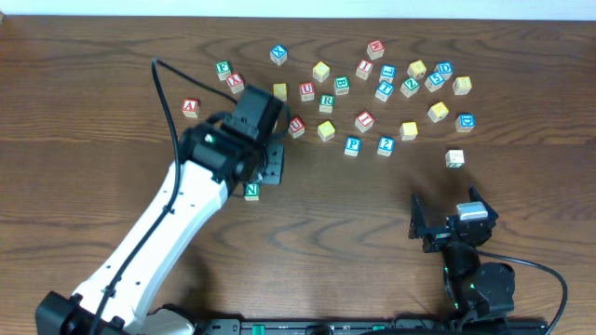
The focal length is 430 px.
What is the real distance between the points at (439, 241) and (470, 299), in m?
0.10
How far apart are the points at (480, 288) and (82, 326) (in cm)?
50.0
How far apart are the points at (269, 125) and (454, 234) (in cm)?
35.9
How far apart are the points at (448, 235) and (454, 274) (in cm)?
6.1
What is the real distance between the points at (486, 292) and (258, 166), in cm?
36.2
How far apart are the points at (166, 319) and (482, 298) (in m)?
0.46
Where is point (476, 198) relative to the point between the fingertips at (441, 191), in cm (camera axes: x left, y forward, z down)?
-4.9, -3.0, 1.1
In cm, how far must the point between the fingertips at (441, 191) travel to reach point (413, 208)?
6.0
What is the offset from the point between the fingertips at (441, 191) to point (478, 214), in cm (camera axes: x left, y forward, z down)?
-6.1, -0.9, 4.1
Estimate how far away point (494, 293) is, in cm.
58.6
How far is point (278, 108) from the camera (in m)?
0.57
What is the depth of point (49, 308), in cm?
38.6
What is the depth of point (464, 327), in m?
0.65
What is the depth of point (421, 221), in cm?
71.1
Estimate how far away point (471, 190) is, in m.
0.75
